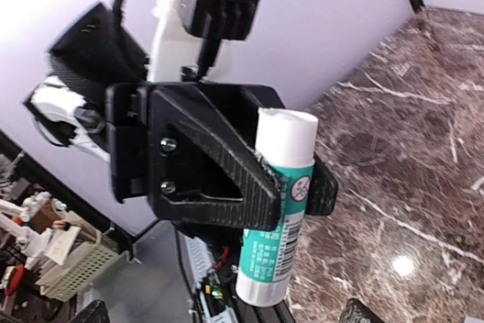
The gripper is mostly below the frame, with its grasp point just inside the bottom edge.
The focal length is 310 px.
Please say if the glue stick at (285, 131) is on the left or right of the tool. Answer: right
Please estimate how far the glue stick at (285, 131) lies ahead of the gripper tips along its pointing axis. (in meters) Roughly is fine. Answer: 0.04
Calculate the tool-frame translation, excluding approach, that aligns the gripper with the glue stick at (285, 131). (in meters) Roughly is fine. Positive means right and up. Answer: [0.02, 0.05]
